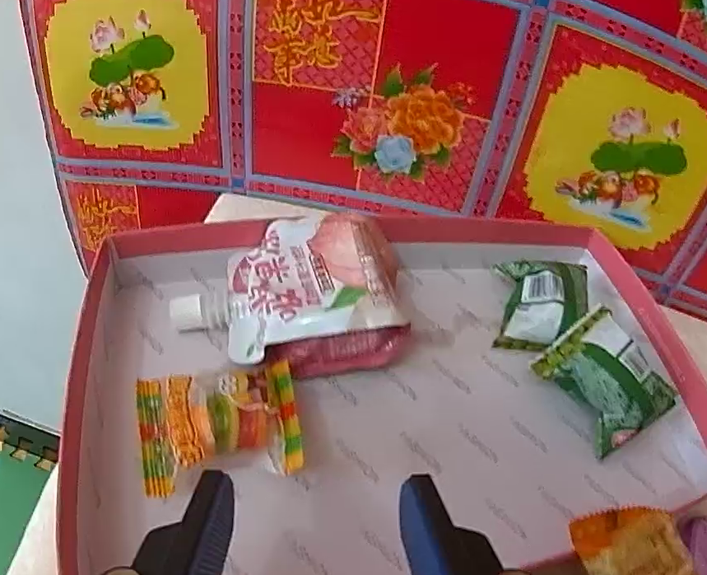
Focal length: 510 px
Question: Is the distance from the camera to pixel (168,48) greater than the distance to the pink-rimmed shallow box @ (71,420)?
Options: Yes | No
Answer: Yes

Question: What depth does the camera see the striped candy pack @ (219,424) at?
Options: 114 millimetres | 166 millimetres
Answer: 166 millimetres

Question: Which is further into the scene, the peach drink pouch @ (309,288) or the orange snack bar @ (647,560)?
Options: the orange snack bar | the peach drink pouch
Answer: the peach drink pouch

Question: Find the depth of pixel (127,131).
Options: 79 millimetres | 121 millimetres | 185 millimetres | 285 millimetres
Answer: 285 millimetres

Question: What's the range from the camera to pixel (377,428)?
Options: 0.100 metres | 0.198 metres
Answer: 0.198 metres

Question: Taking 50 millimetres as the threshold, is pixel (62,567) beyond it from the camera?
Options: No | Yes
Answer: Yes

